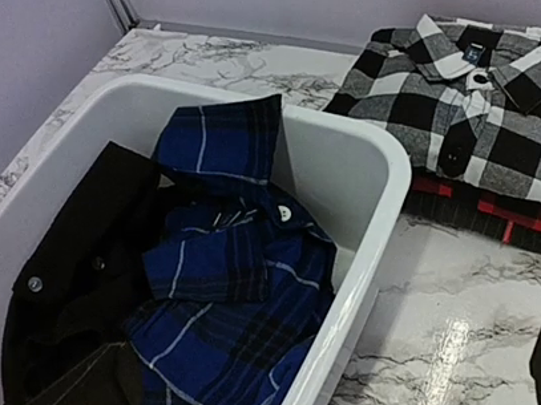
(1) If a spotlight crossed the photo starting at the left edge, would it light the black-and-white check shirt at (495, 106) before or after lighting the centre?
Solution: after
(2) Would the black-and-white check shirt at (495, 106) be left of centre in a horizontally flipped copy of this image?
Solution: yes
